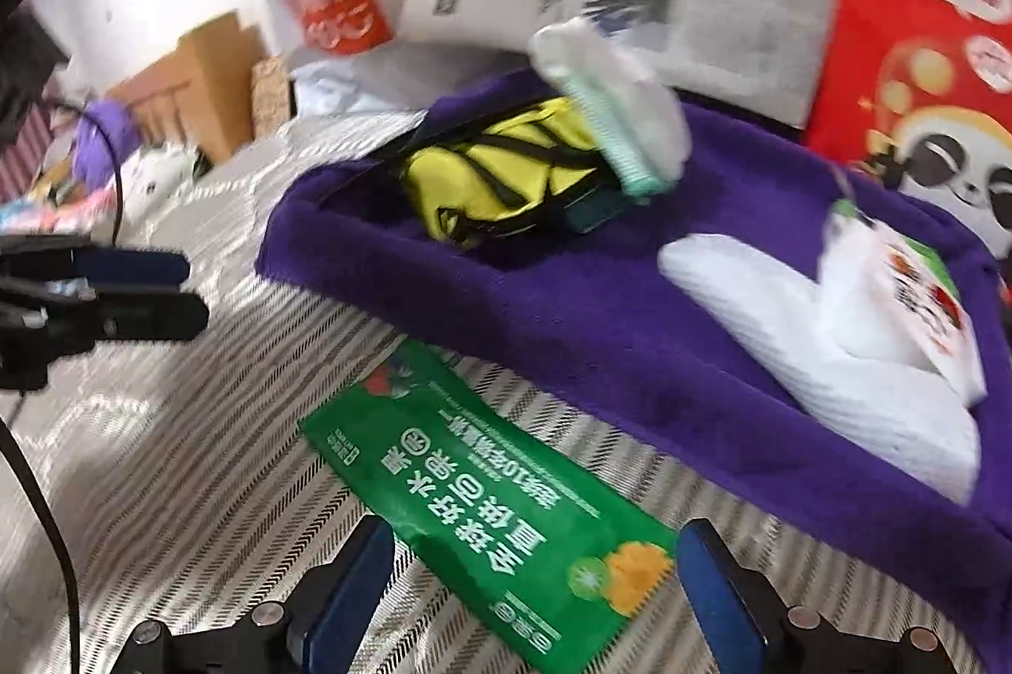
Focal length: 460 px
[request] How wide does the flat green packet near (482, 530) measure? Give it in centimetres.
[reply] roughly 5.3 cm
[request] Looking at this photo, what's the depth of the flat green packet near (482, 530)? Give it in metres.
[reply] roughly 0.130 m
